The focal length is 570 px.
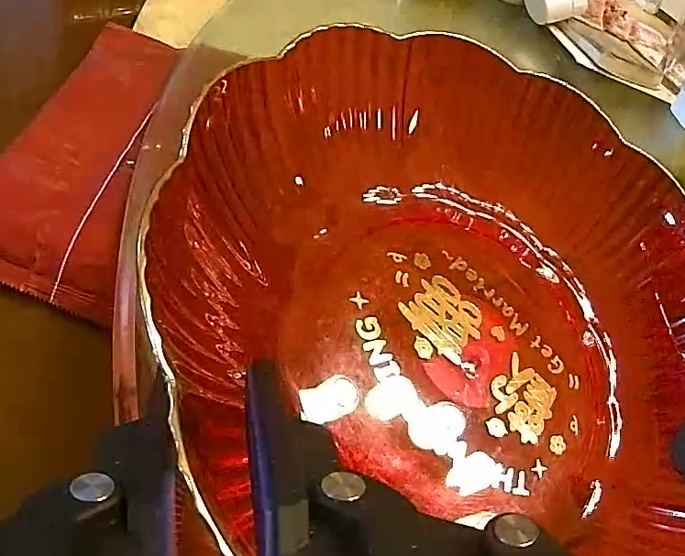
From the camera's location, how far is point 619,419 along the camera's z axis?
186 mm

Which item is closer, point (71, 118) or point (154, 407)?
point (154, 407)

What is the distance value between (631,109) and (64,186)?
443mm

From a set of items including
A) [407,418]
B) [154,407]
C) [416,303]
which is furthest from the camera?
[416,303]

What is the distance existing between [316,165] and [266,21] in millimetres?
185

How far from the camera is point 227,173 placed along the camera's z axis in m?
0.15

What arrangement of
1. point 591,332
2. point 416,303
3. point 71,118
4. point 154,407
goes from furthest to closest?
point 71,118
point 591,332
point 416,303
point 154,407

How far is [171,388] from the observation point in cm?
9.7

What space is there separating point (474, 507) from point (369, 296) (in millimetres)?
73

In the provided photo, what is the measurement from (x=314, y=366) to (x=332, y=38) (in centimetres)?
10.1

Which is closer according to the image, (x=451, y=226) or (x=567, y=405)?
(x=567, y=405)

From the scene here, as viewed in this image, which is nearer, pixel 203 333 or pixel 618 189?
pixel 203 333

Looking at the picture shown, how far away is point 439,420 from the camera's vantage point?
163 mm

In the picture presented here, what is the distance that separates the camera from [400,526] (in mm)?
77

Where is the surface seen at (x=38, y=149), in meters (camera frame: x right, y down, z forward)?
(-0.129, -0.055, 0.213)

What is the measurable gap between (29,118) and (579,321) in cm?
26.7

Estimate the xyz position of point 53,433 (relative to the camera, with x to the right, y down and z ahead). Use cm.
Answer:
(-9.5, 5.5, 16.8)

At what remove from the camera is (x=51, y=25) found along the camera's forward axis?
29.2 centimetres

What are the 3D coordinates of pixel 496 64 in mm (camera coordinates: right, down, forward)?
(60, -77, 196)

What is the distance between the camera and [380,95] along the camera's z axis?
0.613 feet

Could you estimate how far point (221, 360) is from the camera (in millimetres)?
136

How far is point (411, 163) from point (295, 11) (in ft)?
0.63

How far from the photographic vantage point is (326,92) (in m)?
0.17
